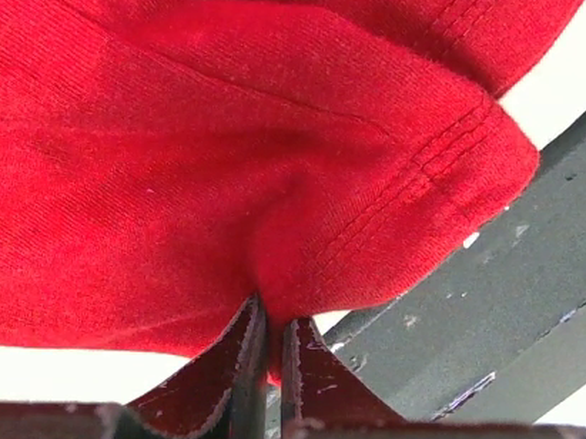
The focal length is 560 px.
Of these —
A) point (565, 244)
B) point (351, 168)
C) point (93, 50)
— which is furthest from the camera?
point (565, 244)

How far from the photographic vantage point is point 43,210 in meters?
0.118

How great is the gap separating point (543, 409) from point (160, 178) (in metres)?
0.196

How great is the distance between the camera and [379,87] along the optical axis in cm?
11.0

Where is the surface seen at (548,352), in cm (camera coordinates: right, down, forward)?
(9.6, 5.0, 20.6)

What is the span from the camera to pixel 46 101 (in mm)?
101

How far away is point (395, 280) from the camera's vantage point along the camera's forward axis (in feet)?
0.432

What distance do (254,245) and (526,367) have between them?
0.134 metres

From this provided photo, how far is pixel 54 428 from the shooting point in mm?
33

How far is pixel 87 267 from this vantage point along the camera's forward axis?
0.126 m

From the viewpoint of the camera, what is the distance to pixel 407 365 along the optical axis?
0.187 meters

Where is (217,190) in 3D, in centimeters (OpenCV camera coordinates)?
(-1.6, -0.6, 12.2)

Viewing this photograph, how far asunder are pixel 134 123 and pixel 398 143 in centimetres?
5.3

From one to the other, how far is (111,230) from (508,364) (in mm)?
153

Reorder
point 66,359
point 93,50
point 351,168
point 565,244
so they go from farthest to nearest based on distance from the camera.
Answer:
point 565,244 > point 66,359 > point 351,168 > point 93,50

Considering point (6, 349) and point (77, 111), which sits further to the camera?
point (6, 349)

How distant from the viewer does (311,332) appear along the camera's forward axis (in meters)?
0.114

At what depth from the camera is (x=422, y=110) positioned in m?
0.114

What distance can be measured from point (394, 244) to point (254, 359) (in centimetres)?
4.4

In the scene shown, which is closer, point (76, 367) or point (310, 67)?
point (310, 67)

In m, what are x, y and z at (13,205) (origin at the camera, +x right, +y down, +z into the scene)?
(-0.058, -0.003, 0.116)
